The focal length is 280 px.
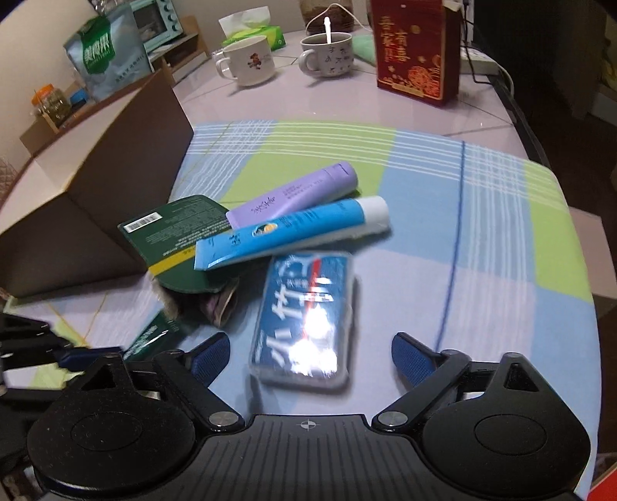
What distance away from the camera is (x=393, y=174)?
0.256 meters

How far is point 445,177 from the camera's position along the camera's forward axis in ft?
0.798

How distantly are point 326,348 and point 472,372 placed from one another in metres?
0.088

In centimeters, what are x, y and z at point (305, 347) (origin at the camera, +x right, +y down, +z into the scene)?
(-0.1, 4.5, 15.7)

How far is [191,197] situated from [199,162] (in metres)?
0.104

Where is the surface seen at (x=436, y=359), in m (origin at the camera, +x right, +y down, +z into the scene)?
(0.047, 0.034, 0.093)

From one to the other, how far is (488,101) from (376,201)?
0.317 m

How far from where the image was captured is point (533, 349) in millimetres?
151

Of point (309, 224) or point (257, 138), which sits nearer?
point (309, 224)

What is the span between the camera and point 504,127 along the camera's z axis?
28.0 cm

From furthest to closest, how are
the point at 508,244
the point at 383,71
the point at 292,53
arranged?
the point at 292,53
the point at 383,71
the point at 508,244

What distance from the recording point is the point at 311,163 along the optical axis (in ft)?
0.931

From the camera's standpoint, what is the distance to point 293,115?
0.354 m

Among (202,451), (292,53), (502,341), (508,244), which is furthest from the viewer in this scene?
(292,53)

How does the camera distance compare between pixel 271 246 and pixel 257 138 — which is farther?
pixel 257 138

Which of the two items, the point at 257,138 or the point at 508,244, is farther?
the point at 257,138

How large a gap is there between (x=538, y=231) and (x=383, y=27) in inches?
12.09

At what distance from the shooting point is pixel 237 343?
0.197 metres

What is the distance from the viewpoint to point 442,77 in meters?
0.274

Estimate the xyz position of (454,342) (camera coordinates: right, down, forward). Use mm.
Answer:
(97, 50, 169)

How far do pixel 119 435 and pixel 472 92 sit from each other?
51.6 centimetres

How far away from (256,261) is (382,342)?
0.101 metres

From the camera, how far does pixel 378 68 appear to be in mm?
333
